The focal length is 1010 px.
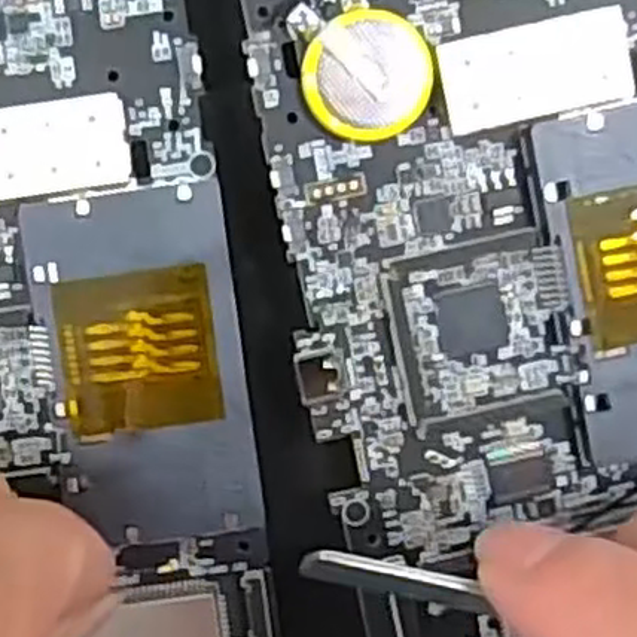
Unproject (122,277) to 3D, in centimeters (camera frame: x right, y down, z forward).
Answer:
(-3.1, -0.7, 15.9)

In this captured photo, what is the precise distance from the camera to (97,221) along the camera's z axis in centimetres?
15.7

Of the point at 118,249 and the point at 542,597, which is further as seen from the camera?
the point at 118,249

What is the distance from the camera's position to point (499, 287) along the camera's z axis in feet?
0.556

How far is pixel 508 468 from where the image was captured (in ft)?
0.563

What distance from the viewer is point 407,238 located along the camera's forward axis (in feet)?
0.545

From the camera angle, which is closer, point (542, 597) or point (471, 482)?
point (542, 597)

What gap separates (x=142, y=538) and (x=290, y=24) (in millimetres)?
86

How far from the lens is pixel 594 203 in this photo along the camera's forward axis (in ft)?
0.546

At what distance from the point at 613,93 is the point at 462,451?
0.205 ft

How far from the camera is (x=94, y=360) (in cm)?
16.0

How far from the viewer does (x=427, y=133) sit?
0.165m

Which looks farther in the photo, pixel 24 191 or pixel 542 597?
pixel 24 191

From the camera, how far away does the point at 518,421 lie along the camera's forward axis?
17.2cm

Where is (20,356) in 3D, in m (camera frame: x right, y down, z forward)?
(-0.049, 0.006, 0.162)

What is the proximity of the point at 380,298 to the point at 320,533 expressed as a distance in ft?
0.137

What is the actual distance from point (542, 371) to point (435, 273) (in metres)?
0.024

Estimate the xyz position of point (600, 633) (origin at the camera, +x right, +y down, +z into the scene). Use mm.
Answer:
(32, 36, 121)

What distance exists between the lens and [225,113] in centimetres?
16.3

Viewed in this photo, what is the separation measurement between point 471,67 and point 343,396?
0.184ft
